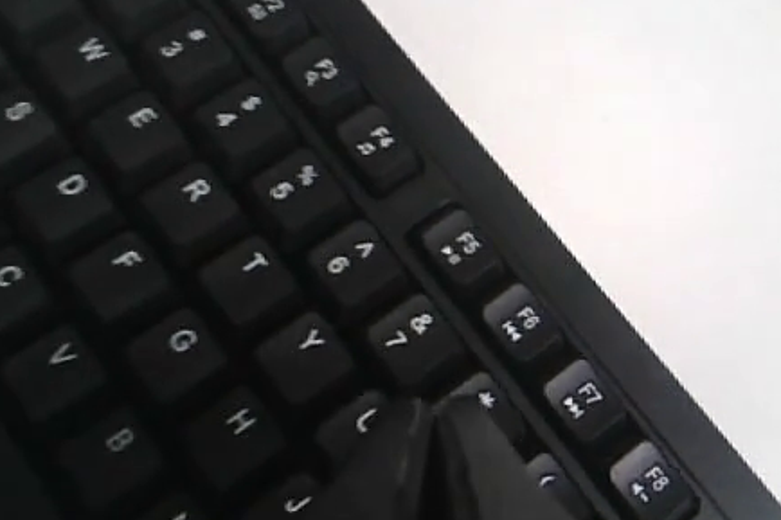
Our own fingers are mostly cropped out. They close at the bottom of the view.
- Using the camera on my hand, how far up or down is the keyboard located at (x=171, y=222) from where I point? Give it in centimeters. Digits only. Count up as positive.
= 2.0
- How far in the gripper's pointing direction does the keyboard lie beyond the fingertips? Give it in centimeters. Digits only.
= 6.4
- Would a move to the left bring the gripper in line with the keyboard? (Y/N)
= Y.
